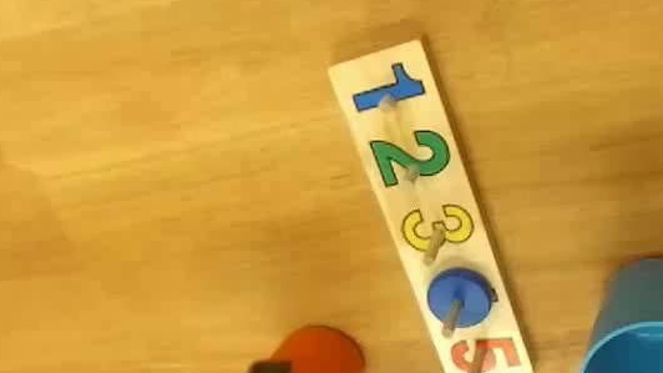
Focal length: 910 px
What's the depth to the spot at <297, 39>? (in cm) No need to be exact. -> 50 cm
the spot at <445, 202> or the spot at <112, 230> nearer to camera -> the spot at <445, 202>
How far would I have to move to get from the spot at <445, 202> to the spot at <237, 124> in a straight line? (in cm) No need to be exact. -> 13 cm
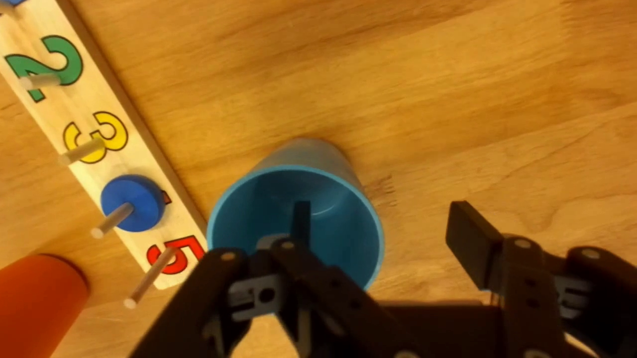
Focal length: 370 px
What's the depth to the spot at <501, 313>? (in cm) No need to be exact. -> 9 cm
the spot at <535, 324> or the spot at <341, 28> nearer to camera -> the spot at <535, 324>
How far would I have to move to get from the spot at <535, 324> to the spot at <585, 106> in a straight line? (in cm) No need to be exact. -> 18 cm
